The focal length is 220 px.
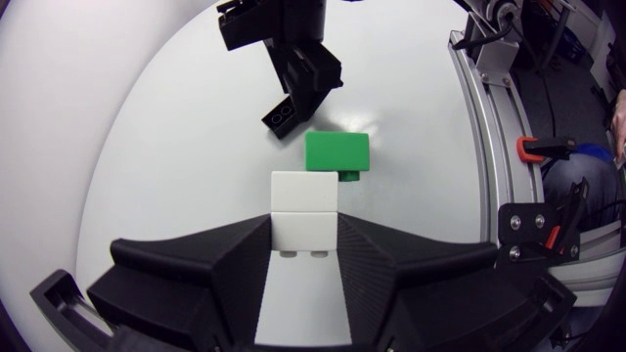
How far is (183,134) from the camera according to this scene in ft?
1.163

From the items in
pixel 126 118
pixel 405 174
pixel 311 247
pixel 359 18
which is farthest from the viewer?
pixel 126 118

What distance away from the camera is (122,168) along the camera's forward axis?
0.387 m

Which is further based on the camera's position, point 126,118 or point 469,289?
point 126,118

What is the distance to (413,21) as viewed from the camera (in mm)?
325

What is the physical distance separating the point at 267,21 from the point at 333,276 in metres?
0.248

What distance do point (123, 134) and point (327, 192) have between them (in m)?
0.598

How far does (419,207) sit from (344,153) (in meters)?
0.150

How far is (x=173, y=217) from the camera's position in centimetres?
28.8

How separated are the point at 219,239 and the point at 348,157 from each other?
2.87 inches

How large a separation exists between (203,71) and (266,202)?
13.32 inches

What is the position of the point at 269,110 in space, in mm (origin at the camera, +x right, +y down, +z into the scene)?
(-48, -71, 316)

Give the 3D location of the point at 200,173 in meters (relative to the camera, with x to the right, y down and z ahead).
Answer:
(-0.152, 0.021, 0.305)

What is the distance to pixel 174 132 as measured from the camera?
1.200ft

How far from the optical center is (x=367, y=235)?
6.6 centimetres

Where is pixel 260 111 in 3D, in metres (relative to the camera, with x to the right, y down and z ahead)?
(-0.062, -0.070, 0.320)

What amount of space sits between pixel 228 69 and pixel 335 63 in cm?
30.4

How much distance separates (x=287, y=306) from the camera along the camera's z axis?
0.200 meters

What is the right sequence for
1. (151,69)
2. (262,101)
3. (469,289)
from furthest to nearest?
(151,69), (262,101), (469,289)

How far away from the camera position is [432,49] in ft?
0.936

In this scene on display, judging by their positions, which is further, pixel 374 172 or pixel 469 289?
pixel 374 172

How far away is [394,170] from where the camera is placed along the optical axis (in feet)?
0.757

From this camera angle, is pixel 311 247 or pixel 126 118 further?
pixel 126 118
